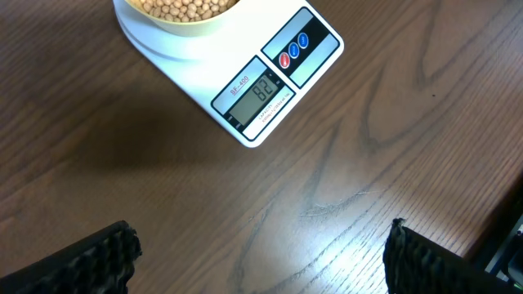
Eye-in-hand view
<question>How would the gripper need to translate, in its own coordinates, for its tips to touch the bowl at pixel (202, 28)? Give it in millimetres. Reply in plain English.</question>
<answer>50 millimeters to the left, 65 millimeters up and 166 millimeters forward, gripper frame.</answer>
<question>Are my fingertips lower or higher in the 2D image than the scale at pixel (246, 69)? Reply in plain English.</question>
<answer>The fingertips are lower in the 2D image.</answer>
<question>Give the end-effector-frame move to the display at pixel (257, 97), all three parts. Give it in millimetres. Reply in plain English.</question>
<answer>The move is 6 millimeters to the left, 1 millimeter up and 186 millimeters forward.</answer>
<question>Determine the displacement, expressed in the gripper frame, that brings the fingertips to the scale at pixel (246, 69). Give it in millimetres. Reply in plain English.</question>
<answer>Move the gripper 17 millimeters to the left, 26 millimeters up and 196 millimeters forward.</answer>
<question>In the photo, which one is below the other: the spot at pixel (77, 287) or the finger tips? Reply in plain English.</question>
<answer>In the photo, the spot at pixel (77, 287) is below the finger tips.</answer>
